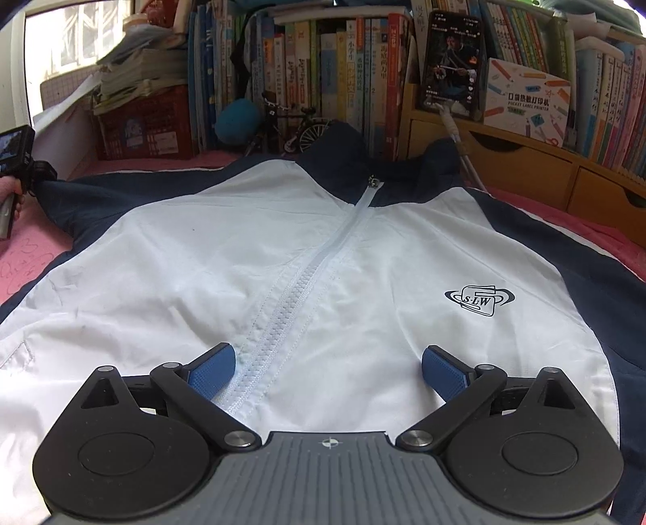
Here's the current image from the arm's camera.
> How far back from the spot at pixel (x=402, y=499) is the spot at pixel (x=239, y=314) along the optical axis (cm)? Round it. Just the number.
12
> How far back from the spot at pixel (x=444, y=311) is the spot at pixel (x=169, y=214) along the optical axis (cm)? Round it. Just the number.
7
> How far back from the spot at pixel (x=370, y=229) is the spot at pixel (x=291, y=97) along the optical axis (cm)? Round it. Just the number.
17
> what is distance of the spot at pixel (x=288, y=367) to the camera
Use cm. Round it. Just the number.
14
